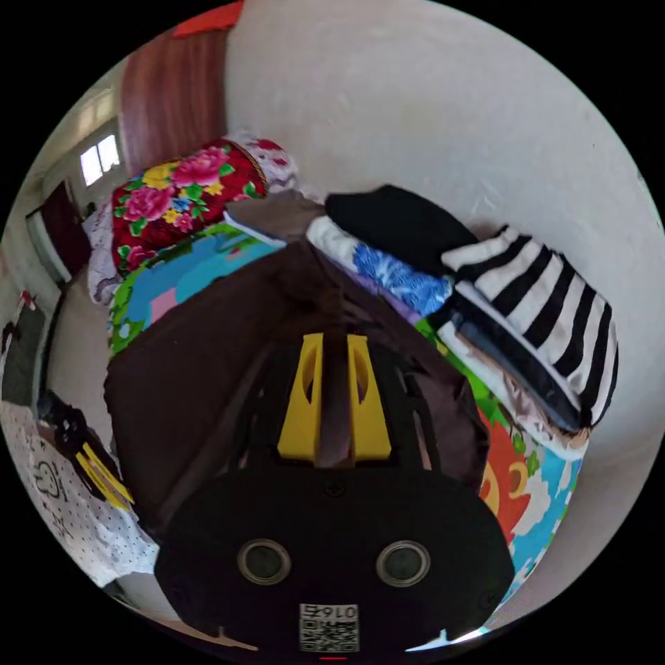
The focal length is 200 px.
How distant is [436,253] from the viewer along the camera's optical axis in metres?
0.353

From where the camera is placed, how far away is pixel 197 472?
25.2 cm

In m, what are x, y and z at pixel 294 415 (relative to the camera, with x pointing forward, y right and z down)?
(0.071, -0.016, 0.029)

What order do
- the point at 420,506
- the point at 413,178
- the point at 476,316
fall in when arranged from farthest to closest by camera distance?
the point at 413,178 > the point at 476,316 > the point at 420,506

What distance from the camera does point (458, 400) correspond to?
0.318 m

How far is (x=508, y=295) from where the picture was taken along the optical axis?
267 mm

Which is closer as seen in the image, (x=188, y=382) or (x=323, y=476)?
(x=323, y=476)

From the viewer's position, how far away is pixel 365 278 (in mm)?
491

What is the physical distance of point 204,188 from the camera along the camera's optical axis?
0.638 m

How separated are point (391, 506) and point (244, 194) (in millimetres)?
1139

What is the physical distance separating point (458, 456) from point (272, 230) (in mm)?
832

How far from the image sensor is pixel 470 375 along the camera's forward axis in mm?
397

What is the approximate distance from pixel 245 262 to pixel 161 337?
0.352m

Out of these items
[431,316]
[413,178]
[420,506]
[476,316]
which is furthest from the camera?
[413,178]

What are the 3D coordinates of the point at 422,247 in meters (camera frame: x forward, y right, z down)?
(0.370, 0.188, -0.201)

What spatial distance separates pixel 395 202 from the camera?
1.603 feet

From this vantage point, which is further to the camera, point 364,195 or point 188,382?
point 364,195

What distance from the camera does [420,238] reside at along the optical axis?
1.243 feet

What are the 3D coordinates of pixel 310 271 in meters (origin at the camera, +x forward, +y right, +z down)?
(0.514, -0.067, -0.189)

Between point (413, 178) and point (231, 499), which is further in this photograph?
point (413, 178)

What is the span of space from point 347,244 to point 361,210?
0.110 m

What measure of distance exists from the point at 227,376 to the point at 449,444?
46.0 centimetres

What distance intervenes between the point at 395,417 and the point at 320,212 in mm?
817
